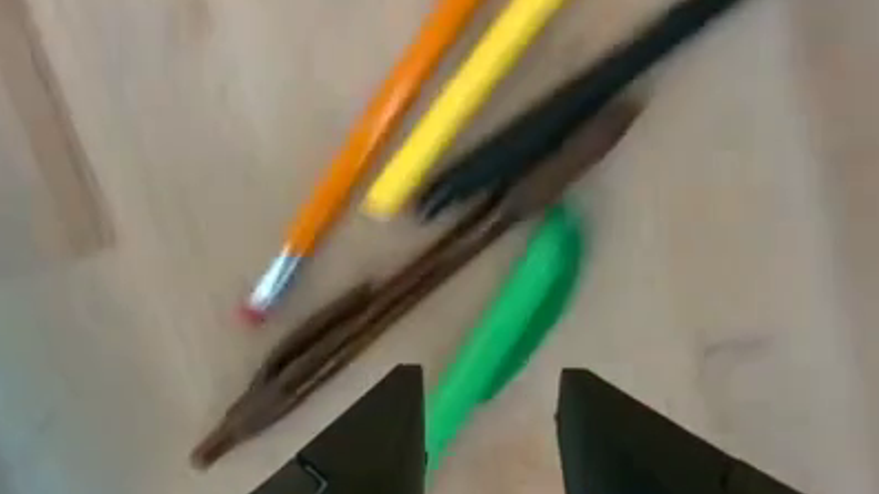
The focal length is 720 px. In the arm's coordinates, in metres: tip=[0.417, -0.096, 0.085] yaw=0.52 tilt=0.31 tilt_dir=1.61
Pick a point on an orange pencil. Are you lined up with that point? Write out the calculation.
Orange pencil: at (401, 89)
Spot straight below the gripper: (419, 320)
Gap right in the picture ≈ -0.005 m
Gap up in the picture ≈ 0.059 m
Picture right, in the arm's axes = (cos(yaw), sin(yaw)) = (cos(0.52), sin(0.52)) = (0.868, 0.497)
Picture up, in the arm's axes = (-sin(yaw), cos(yaw)) = (-0.497, 0.868)
Move = gap right × picture right + gap up × picture up = -0.005 × (0.868, 0.497) + 0.059 × (-0.497, 0.868) = (-0.034, 0.049) m
Target = tip + move = (0.417, -0.096) + (-0.034, 0.049) = (0.383, -0.047) m
Distance to move = √((-0.034)² + 0.049²) = 0.060 m
Lined up (within 0.02 m)? 0.060 ≥ 0.02, so no
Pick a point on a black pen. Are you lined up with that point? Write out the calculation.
Black pen: at (643, 47)
Spot straight below the gripper: (419, 320)
Gap right in the picture ≈ 0.062 m
Gap up in the picture ≈ 0.074 m
Picture right, in the arm's axes = (cos(yaw), sin(yaw)) = (cos(0.52), sin(0.52)) = (0.868, 0.497)
Picture up, in the arm's axes = (-sin(yaw), cos(yaw)) = (-0.497, 0.868)
Move = gap right × picture right + gap up × picture up = 0.062 × (0.868, 0.497) + 0.074 × (-0.497, 0.868) = (0.017, 0.095) m
Target = tip + move = (0.417, -0.096) + (0.017, 0.095) = (0.434, -0.001) m
Distance to move = √(0.017² + 0.095²) = 0.097 m
Lined up (within 0.02 m)? 0.097 ≥ 0.02, so no
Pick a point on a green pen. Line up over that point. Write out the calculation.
Green pen: at (512, 311)
Spot straight below the gripper: (419, 320)
Gap right in the picture ≈ 0.025 m
Gap up in the picture ≈ 0.003 m
Picture right, in the arm's axes = (cos(yaw), sin(yaw)) = (cos(0.52), sin(0.52)) = (0.868, 0.497)
Picture up, in the arm's axes = (-sin(yaw), cos(yaw)) = (-0.497, 0.868)
Move = gap right × picture right + gap up × picture up = 0.025 × (0.868, 0.497) + 0.003 × (-0.497, 0.868) = (0.020, 0.015) m
Target = tip + move = (0.417, -0.096) + (0.020, 0.015) = (0.437, -0.081) m
Distance to move = √(0.020² + 0.015²) = 0.025 m
Lined up before the move (within 0.02 m)? 0.025 ≥ 0.02, so no
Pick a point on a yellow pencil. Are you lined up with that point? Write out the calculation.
Yellow pencil: at (521, 32)
Spot straight below the gripper: (419, 320)
Gap right in the picture ≈ 0.026 m
Gap up in the picture ≈ 0.075 m
Picture right, in the arm's axes = (cos(yaw), sin(yaw)) = (cos(0.52), sin(0.52)) = (0.868, 0.497)
Picture up, in the arm's axes = (-sin(yaw), cos(yaw)) = (-0.497, 0.868)
Move = gap right × picture right + gap up × picture up = 0.026 × (0.868, 0.497) + 0.075 × (-0.497, 0.868) = (-0.015, 0.078) m
Target = tip + move = (0.417, -0.096) + (-0.015, 0.078) = (0.402, -0.018) m
Distance to move = √((-0.015)² + 0.078²) = 0.079 m
Lined up (within 0.02 m)? 0.079 ≥ 0.02, so no
